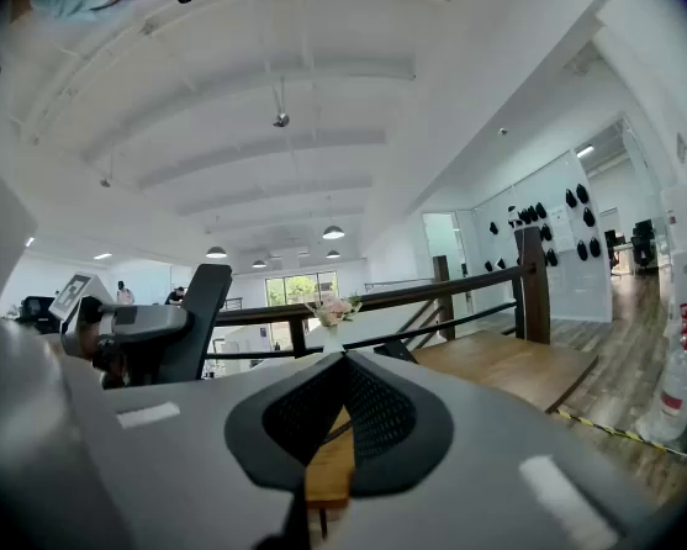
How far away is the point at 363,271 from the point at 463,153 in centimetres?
552.5

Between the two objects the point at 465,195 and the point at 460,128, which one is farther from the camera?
the point at 465,195

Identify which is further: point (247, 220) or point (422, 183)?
point (247, 220)

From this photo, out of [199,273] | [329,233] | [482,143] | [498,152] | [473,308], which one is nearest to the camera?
[199,273]

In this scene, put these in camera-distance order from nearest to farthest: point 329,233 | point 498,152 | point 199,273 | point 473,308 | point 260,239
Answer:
point 199,273 < point 498,152 < point 473,308 < point 329,233 < point 260,239

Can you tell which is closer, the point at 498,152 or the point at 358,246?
the point at 498,152

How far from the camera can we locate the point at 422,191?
2.645 metres

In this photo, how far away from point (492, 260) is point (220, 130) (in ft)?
20.324

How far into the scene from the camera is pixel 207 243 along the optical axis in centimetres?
540.9

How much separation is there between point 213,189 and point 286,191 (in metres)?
1.916

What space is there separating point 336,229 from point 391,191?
1.692 meters

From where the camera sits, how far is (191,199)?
13.068ft

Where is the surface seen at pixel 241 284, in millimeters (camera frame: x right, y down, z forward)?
(-3805, 376, 6492)

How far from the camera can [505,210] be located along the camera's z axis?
2932 millimetres

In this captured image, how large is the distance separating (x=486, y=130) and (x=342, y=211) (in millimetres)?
4890

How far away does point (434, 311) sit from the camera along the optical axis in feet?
8.288

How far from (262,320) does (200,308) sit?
873 millimetres

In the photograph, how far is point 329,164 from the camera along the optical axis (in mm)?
4006

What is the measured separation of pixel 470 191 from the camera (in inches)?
136.45

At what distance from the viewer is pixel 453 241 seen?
3865mm

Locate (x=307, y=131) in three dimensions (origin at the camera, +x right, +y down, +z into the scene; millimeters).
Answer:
(-725, -2835, 3085)

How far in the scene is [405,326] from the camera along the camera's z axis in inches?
95.27

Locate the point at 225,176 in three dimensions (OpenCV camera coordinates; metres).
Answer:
(-2.841, -2.298, 3.694)
